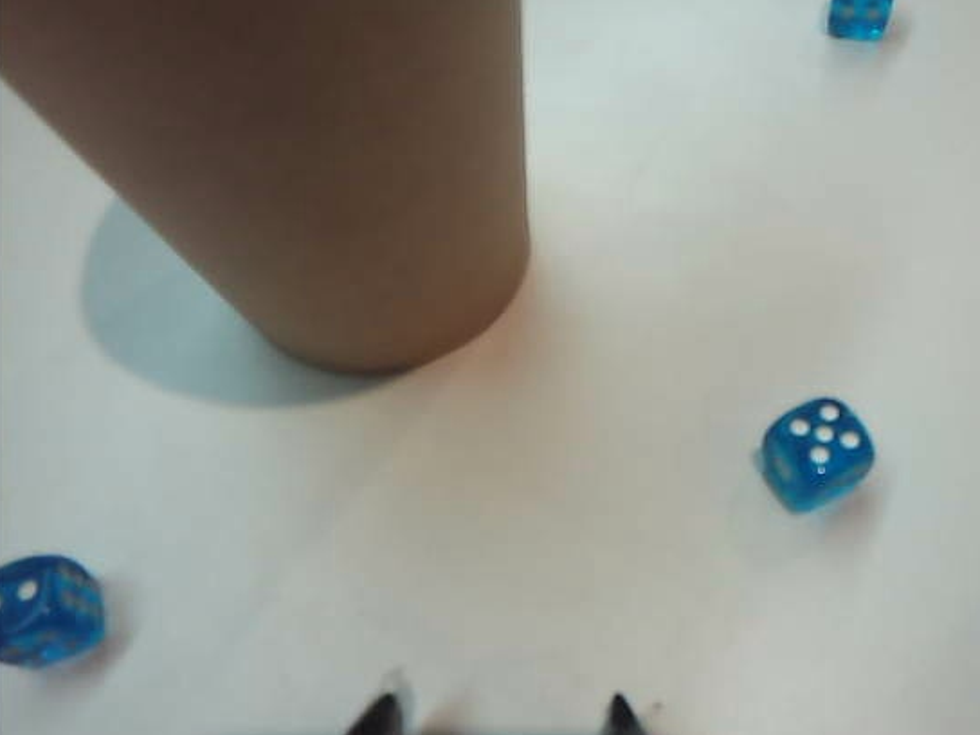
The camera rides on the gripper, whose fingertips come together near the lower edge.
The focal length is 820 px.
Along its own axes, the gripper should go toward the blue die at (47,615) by 6 cm left and 0 cm up.
